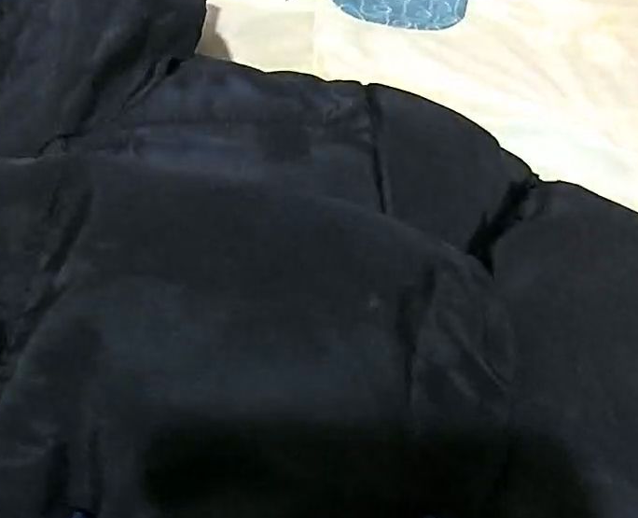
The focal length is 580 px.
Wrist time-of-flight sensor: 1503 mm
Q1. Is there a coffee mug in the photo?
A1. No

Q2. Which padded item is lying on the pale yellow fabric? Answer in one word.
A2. Jacket

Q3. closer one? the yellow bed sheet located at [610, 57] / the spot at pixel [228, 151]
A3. The spot at pixel [228, 151].

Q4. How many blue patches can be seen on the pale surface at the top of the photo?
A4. One

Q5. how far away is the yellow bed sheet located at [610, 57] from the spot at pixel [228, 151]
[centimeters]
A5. 32.6 cm.

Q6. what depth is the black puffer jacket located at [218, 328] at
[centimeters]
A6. 10.9 cm.

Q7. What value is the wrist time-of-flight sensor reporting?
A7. The wrist time-of-flight sensor is reporting 1503 mm.

